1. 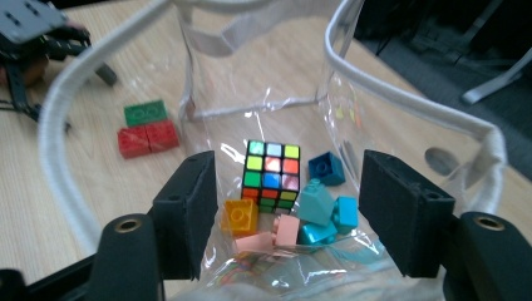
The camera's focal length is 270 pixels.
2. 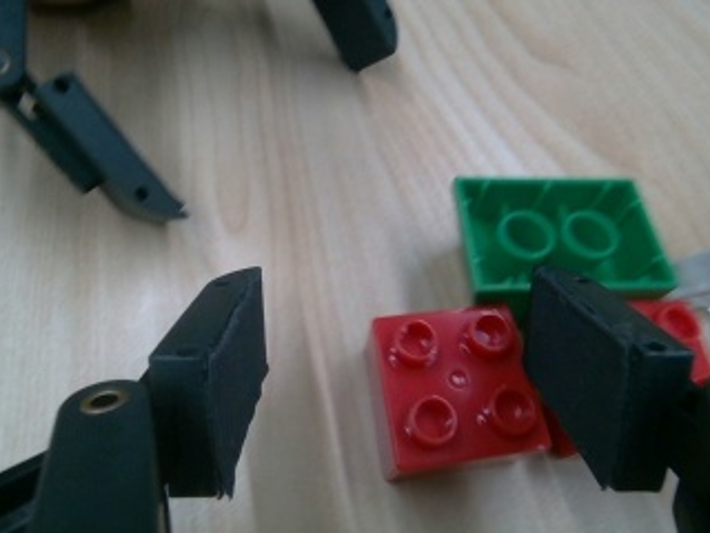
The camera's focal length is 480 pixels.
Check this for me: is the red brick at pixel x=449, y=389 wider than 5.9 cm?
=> No.
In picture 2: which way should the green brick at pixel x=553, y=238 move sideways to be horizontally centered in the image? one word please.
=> left
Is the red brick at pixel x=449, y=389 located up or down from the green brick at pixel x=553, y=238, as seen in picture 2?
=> down
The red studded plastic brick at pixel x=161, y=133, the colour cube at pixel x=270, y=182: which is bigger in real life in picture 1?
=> colour cube
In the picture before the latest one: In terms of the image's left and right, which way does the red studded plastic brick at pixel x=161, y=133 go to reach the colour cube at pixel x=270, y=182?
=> right
